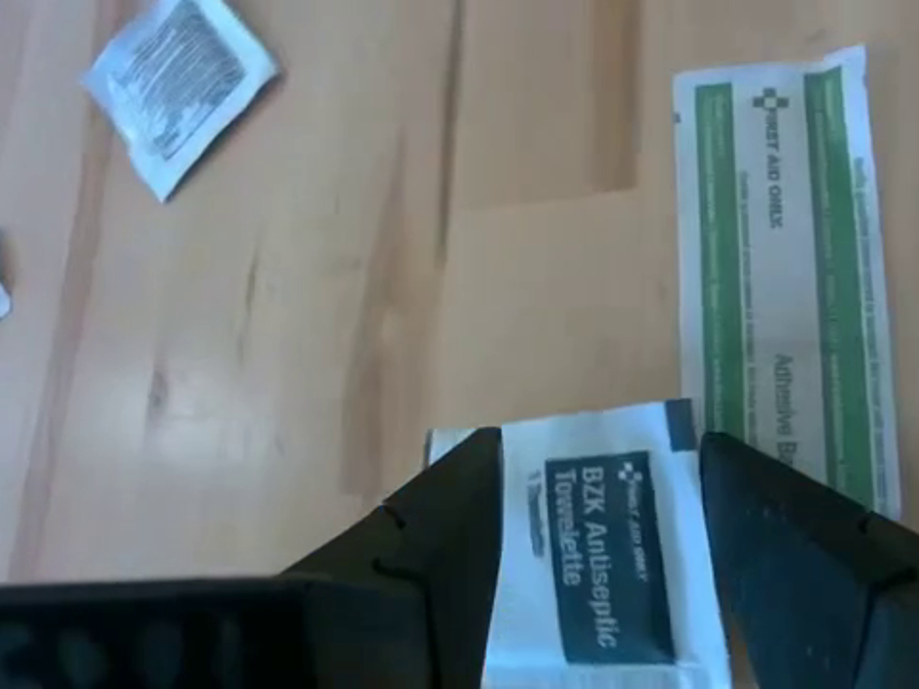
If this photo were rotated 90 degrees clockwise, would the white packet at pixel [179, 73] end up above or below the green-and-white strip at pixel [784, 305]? Above.
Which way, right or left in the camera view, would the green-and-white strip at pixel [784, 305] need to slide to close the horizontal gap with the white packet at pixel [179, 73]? Left.
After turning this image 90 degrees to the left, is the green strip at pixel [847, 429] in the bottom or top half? Top.
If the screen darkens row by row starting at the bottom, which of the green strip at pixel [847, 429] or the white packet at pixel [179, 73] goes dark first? The green strip.
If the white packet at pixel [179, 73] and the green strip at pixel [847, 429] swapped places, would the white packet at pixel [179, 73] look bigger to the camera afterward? Yes.
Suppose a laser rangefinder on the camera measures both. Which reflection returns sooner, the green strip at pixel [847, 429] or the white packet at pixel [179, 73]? The green strip.
